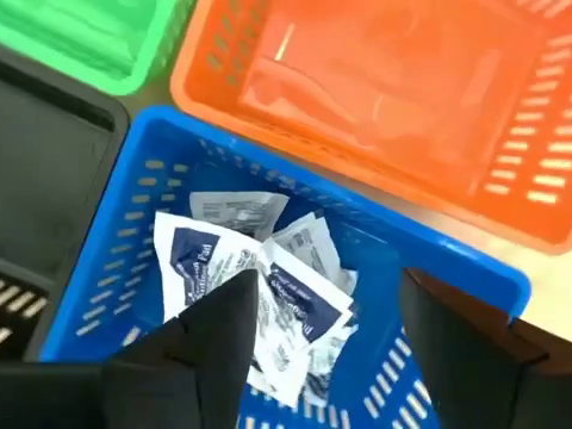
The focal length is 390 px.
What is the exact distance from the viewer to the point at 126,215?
139mm

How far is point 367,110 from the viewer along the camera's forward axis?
0.181 metres

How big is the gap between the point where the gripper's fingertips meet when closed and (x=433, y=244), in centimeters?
4.9

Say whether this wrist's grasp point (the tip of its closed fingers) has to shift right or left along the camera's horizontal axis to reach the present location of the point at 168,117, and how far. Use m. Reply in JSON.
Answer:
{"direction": "left", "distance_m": 0.049}

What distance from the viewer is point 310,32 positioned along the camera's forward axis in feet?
0.572

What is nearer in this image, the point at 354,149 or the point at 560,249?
the point at 560,249

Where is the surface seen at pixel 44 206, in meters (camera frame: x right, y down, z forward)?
(-0.113, -0.004, 0.181)

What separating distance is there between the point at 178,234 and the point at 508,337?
114 millimetres

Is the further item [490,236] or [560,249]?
[490,236]

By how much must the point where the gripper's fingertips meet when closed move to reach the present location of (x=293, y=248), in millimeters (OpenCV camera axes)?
(-8, -4, 64)

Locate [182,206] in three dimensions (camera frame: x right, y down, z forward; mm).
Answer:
(-48, -4, 180)

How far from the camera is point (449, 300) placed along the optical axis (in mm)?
80

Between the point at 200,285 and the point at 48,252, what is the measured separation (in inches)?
3.36

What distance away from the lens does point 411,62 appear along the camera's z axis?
179mm

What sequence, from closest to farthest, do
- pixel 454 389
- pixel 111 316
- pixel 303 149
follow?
pixel 454 389
pixel 303 149
pixel 111 316

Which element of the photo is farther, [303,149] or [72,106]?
[72,106]

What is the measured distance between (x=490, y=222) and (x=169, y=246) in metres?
0.116

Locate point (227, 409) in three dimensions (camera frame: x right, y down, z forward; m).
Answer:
(-0.012, 0.038, 0.075)

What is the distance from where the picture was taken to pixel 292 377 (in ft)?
0.498

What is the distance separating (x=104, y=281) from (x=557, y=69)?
207 millimetres

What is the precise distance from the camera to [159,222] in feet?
0.472

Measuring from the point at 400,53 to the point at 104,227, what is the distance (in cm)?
14.7

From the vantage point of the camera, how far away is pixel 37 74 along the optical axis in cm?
13.5

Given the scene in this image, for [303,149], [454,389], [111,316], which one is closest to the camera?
[454,389]

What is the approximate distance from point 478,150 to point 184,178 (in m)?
0.140

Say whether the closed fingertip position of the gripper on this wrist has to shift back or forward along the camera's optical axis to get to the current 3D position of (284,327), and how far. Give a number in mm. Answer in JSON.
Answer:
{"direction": "forward", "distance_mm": 41}

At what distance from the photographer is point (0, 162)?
0.177m
